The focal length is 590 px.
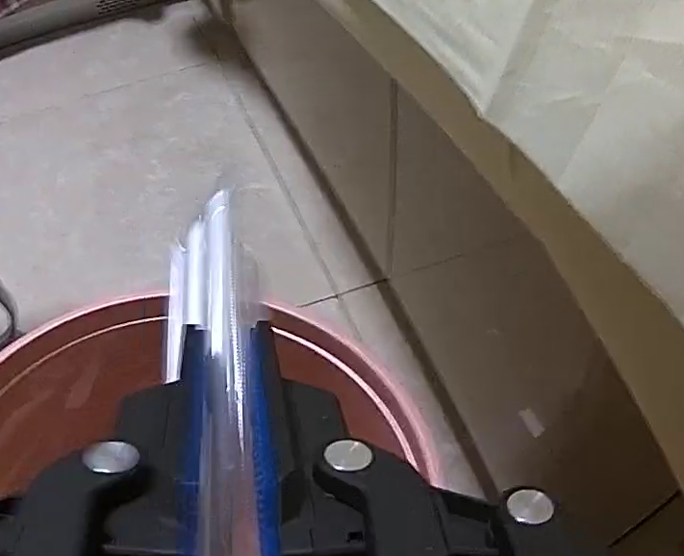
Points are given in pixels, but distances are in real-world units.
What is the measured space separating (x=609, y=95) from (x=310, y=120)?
0.57 m

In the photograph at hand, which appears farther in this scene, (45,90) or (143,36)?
(143,36)

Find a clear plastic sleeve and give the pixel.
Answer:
[214,283]

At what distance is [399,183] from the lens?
0.44 metres

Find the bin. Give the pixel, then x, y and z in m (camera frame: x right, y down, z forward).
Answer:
(31, 369), at (-0.167, 0.055, 0.290)

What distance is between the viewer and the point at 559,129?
0.10 m

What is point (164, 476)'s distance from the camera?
77mm

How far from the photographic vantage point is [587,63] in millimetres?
95

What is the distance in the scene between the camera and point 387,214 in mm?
491

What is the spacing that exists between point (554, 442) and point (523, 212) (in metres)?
0.20

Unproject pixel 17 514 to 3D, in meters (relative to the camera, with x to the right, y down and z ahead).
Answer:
(-0.039, 0.031, 0.062)

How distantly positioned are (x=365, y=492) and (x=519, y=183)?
97 mm

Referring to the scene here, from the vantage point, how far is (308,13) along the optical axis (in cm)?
51.0

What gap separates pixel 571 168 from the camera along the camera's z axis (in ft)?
0.33

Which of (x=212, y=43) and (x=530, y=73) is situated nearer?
(x=530, y=73)

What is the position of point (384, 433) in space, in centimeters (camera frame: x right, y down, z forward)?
(2.2, 7.5, 28.1)

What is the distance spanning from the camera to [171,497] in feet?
0.24

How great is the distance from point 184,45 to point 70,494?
1159mm

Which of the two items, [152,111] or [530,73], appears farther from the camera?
[152,111]
